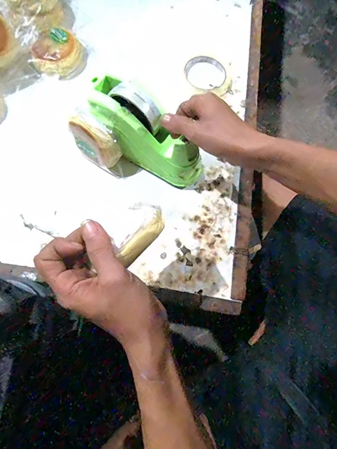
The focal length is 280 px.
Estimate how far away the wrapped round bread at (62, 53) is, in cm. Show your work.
Opposite edges: (31, 53), (87, 53)
Physical span ≈ 10.4 cm
Span in the image = 87 - 31 = 56 px
Depth = focal length * physical span / span in the image = 280 * 10.4 / 56 = 52.0 cm
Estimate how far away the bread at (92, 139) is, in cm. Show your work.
Opposite edges: (69, 118), (117, 163)
Physical span ≈ 10.5 cm
Span in the image = sqrt((117 - 69)^2 + (163 - 118)^2) = 66 px
Depth = focal length * physical span / span in the image = 280 * 10.5 / 66 = 44.5 cm
